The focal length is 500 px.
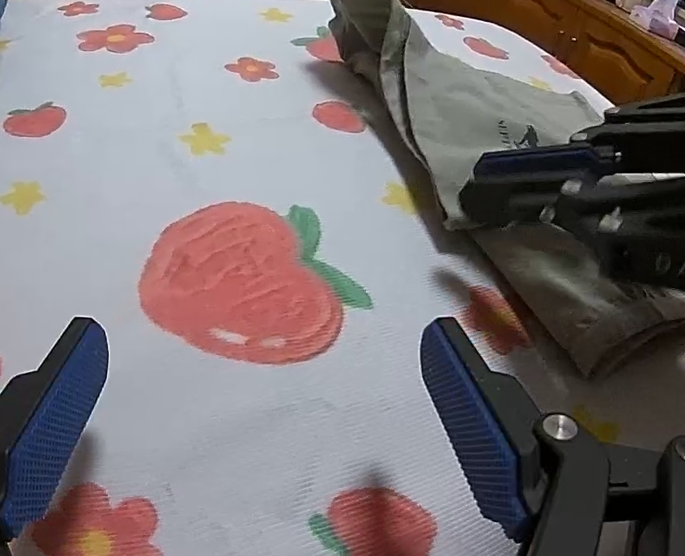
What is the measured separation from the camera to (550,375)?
184 millimetres

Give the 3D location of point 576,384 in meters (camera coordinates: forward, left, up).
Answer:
(0.184, -0.095, -0.045)

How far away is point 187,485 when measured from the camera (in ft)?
0.41

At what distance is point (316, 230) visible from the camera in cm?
20.7

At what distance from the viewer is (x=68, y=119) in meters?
0.21

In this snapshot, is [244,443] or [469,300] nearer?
[244,443]

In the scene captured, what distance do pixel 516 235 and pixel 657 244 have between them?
8.4 cm

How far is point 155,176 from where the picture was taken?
8.01 inches

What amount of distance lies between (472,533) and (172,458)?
0.09m

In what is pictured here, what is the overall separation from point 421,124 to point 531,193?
0.10m

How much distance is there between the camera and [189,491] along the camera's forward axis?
0.12m

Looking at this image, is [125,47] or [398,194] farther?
[125,47]

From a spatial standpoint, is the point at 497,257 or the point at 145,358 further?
the point at 497,257

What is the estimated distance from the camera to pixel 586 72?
4.281ft

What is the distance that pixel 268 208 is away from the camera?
8.19 inches

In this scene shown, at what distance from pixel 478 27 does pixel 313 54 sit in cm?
25.0

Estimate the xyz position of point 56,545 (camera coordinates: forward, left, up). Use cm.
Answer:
(10.0, 6.9, -7.3)

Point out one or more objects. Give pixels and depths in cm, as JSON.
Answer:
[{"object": "large printed strawberry", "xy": [242, 281], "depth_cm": 17.9}, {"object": "bed", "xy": [193, 435], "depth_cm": 13.5}]
